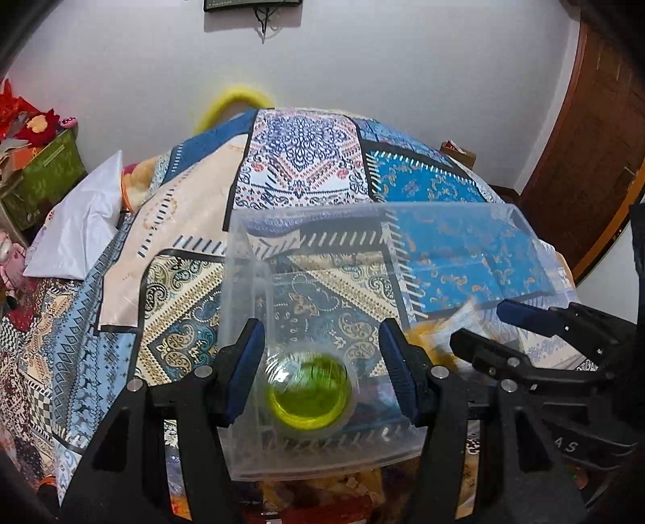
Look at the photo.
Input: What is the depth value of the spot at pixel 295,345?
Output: 0.183 meters.
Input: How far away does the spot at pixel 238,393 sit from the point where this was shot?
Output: 0.073 meters.
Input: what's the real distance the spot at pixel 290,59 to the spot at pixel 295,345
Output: 1.149 meters.
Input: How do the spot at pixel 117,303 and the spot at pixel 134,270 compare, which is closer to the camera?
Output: The spot at pixel 117,303.
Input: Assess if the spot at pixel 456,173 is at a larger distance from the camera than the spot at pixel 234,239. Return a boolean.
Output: True
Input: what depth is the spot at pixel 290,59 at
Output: 0.816 meters.
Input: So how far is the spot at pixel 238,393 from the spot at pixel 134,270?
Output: 0.207 meters.
